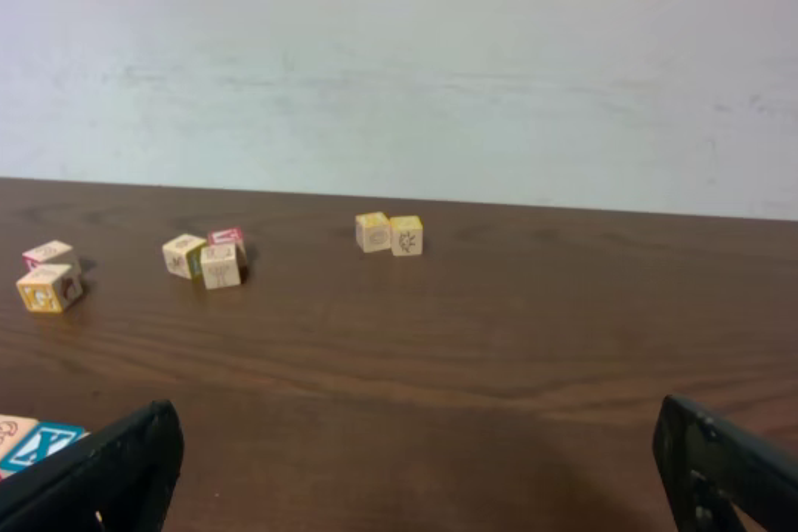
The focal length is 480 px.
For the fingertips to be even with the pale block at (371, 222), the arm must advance 15.3 inches.
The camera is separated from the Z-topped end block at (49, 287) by 15.3 inches.
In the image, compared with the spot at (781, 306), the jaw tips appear lower.
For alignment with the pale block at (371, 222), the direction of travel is left.
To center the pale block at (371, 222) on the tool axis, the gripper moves 1.6 inches left and 3.6 inches down.
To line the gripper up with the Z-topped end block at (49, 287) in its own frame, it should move 11.6 inches left and 4.2 inches down.
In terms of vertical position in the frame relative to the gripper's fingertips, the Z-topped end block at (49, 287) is further up.
